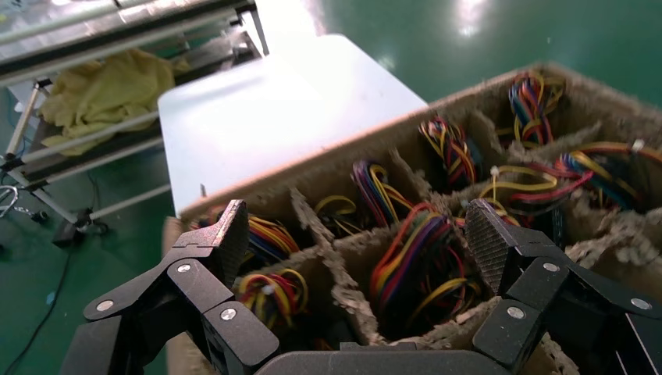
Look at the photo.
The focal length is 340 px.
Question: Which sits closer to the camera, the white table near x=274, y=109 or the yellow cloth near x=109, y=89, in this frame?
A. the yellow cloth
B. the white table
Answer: B

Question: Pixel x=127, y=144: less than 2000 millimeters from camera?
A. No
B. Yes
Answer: B

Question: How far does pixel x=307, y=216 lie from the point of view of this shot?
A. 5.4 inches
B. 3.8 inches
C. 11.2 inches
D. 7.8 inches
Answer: C

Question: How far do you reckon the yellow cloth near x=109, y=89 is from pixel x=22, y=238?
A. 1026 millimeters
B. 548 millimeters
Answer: A

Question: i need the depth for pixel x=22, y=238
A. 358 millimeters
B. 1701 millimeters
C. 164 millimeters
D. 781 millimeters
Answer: B

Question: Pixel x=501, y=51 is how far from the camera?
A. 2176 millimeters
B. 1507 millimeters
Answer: A

